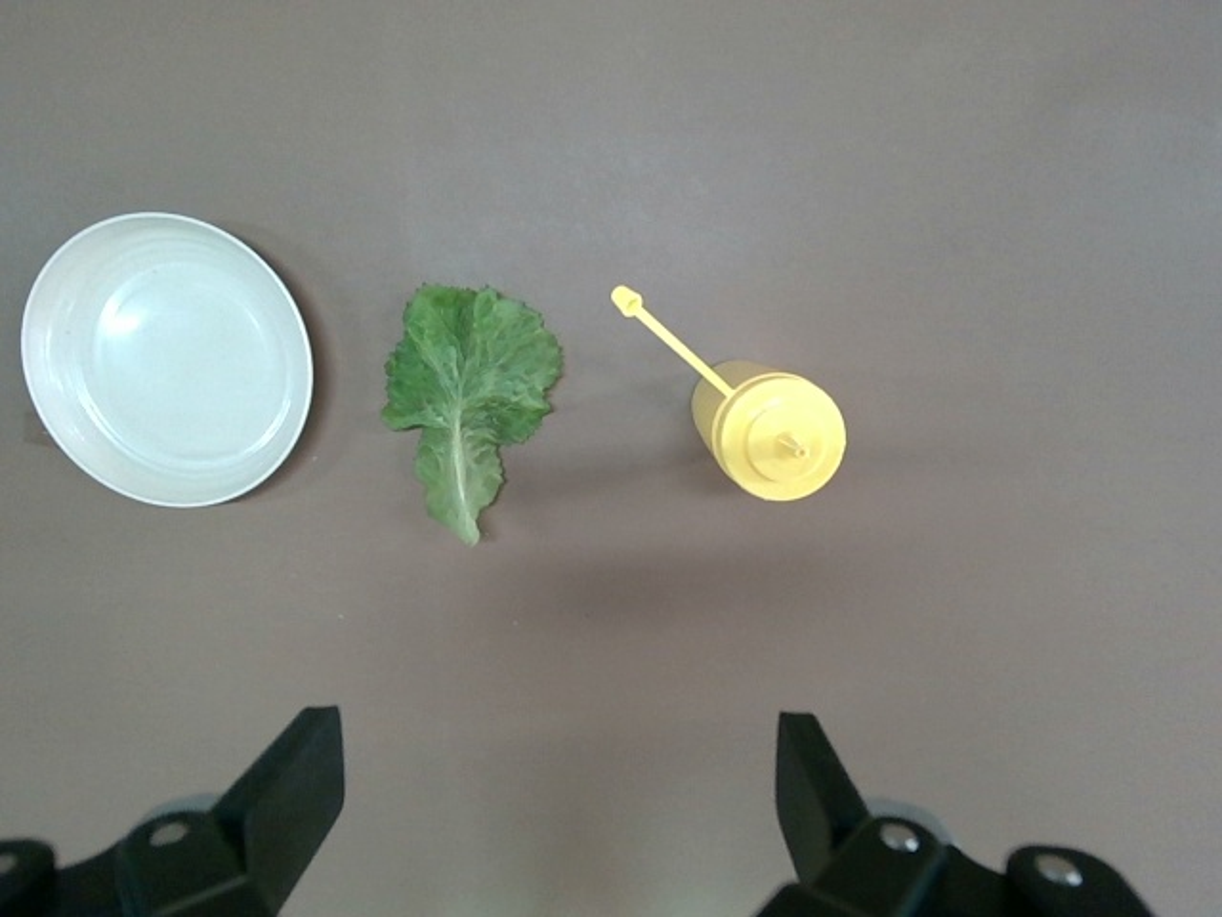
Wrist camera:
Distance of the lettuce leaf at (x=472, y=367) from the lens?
505 mm

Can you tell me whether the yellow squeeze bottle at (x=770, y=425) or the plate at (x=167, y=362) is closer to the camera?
The yellow squeeze bottle

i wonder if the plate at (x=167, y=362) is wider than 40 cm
No

